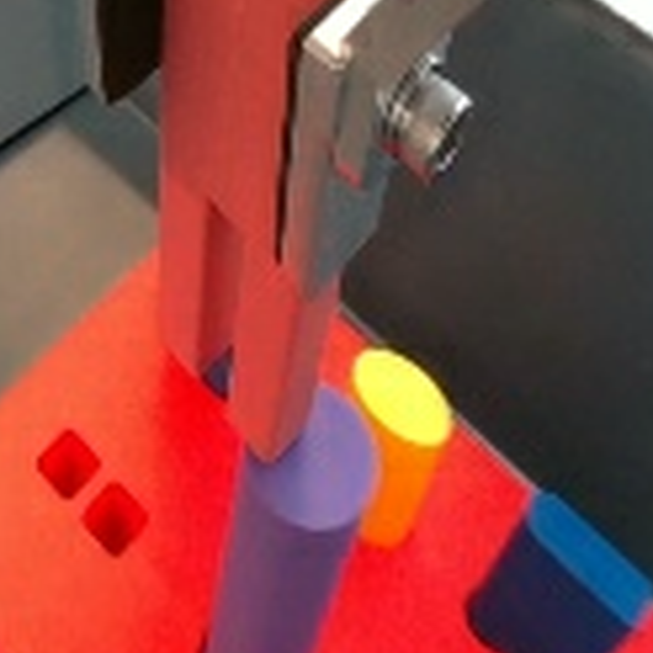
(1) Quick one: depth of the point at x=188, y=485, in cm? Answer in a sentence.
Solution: From the viewpoint of this photo, the point at x=188, y=485 is 31 cm away.
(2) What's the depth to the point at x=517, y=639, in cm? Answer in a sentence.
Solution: Relative to the camera, the point at x=517, y=639 sits at a depth of 29 cm.
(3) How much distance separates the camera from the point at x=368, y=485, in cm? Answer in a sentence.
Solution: From where the picture was taken, the point at x=368, y=485 is about 20 cm away.
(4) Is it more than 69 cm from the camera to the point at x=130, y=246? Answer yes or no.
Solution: No
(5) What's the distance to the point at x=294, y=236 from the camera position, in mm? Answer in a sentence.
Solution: From the lens, the point at x=294, y=236 is about 128 mm away.
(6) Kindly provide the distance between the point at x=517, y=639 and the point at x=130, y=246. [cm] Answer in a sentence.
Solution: Between the point at x=517, y=639 and the point at x=130, y=246, the distance is 24 cm.
